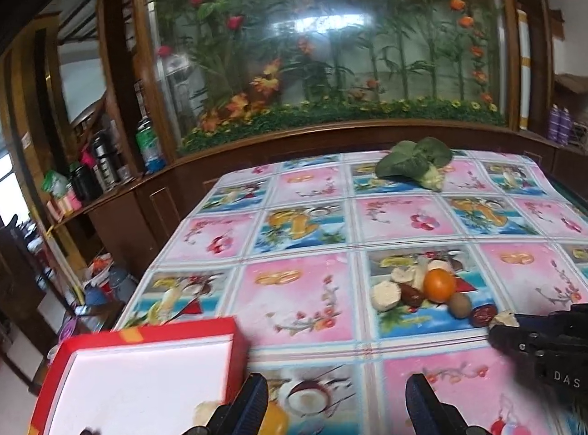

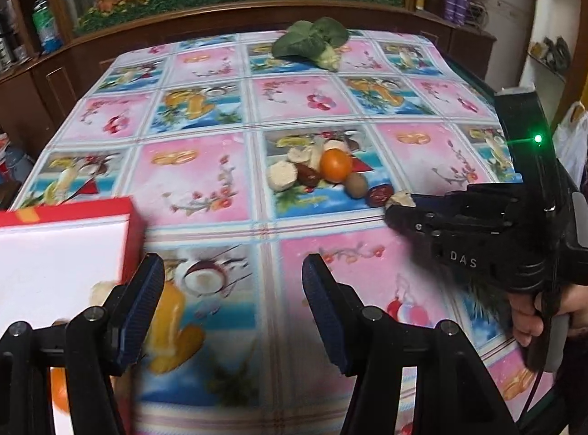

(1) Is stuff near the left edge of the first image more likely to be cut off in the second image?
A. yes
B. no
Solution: A
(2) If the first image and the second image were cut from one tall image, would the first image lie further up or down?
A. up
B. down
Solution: A
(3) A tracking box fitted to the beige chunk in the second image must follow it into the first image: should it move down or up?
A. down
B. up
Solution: A
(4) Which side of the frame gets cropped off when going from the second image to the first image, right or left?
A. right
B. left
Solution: A
